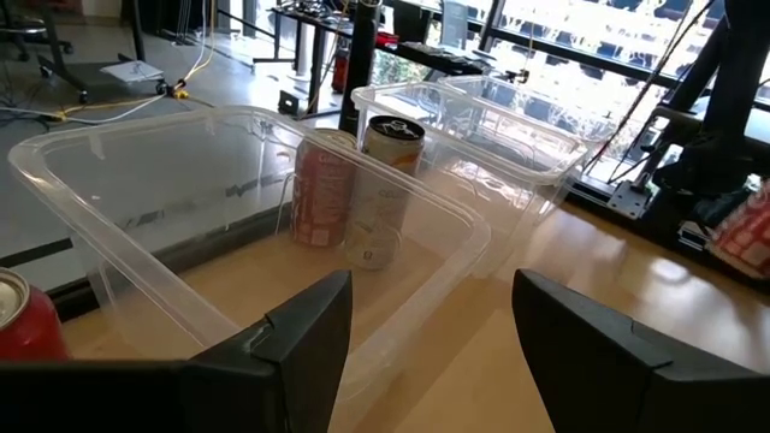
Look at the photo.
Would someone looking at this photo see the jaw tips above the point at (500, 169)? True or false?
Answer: false
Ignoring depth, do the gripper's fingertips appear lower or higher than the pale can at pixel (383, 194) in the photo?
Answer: lower
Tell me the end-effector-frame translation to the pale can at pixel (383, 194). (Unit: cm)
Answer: 1.5 left, 3.7 down, 22.4 forward
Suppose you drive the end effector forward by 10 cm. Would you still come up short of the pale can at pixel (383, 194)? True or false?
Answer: true
